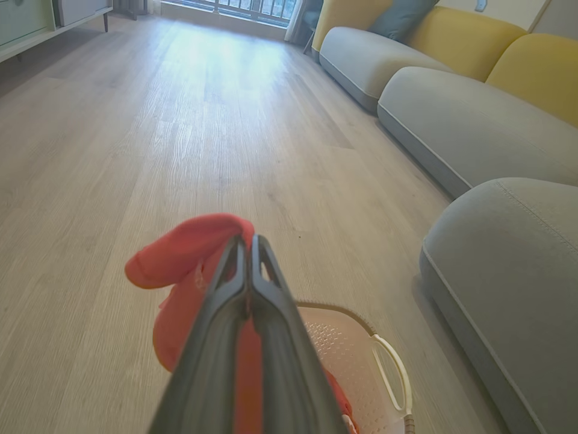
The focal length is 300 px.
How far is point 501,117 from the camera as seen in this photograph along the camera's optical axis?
1117 mm

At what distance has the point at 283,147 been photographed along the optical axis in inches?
50.38

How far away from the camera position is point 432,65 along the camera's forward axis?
180.1 centimetres

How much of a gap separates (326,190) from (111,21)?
2.569 m

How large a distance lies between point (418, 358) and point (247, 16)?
3.939 meters

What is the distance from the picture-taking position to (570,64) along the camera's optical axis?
1.388m

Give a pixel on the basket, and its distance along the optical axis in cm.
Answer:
(356, 343), 52.0 cm

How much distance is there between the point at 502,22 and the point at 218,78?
1.722m

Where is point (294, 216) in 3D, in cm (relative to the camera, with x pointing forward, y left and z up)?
(93.8, -1.4, 0.2)

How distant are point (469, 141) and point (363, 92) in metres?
0.939

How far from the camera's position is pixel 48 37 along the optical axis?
1133 mm

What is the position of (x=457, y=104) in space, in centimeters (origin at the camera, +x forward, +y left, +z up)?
(126.5, -69.2, 46.7)

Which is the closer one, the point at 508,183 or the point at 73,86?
the point at 508,183

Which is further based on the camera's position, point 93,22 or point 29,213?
point 93,22

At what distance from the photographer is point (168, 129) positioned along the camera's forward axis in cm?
114.5

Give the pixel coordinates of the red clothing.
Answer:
(186,252)

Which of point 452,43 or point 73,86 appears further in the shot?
point 452,43

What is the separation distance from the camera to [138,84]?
1.417m

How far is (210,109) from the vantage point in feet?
4.587
